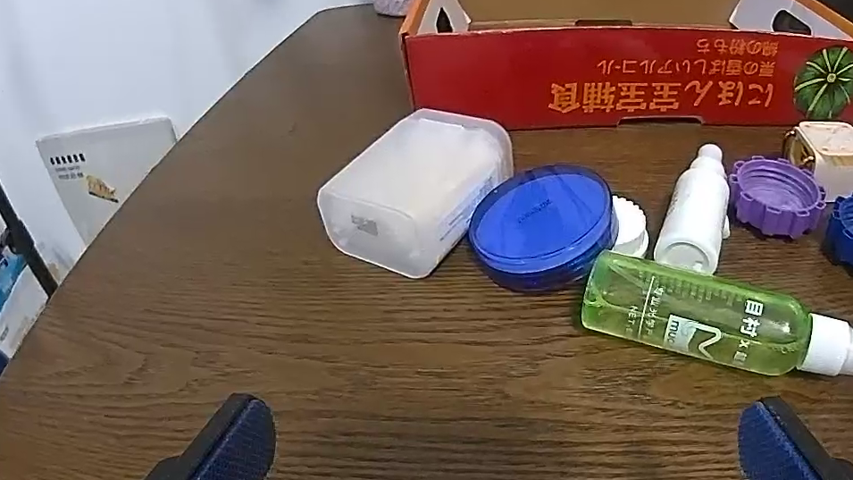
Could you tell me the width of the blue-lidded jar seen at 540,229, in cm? 6 cm
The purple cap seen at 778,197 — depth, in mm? 260 mm
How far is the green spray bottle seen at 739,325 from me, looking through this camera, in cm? 18 cm
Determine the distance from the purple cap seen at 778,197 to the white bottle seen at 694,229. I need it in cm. 7 cm
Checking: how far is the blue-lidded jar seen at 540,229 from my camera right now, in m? 0.23 m
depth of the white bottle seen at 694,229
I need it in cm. 22 cm
